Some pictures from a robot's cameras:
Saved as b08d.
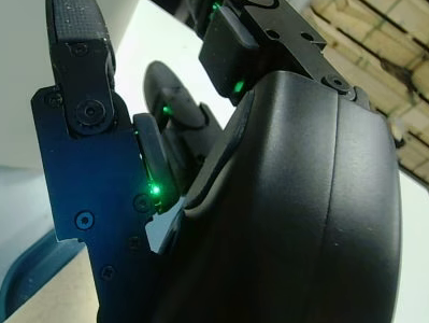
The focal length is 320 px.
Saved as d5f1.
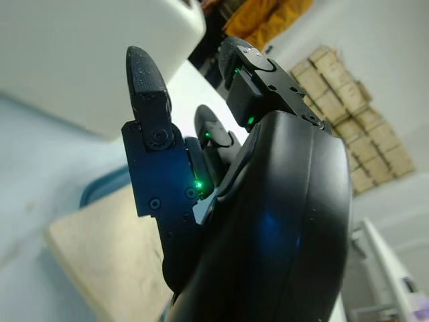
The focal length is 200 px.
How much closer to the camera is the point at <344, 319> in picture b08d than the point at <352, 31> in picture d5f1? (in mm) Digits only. 2517
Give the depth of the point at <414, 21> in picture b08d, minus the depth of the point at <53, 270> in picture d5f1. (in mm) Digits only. 2612
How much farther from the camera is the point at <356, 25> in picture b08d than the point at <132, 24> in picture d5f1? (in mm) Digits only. 2756
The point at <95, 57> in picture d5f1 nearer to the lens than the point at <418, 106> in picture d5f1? yes
